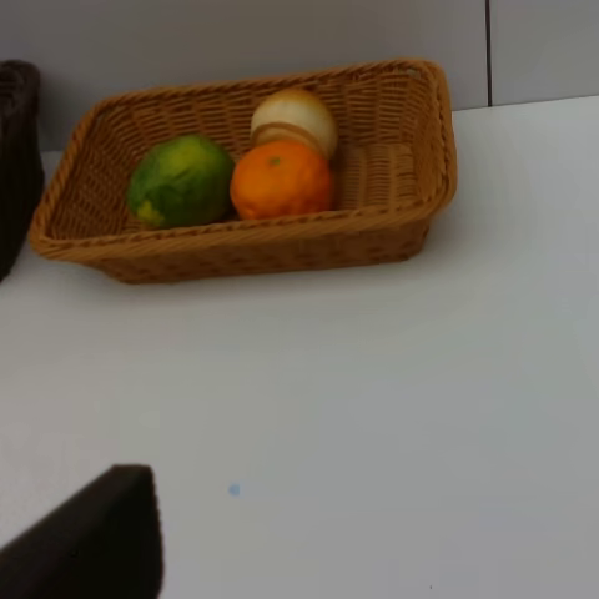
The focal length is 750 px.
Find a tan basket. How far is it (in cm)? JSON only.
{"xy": [250, 250], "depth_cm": 51.8}
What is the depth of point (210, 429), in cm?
46.3
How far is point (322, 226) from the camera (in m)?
0.483
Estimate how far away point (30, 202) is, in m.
0.621
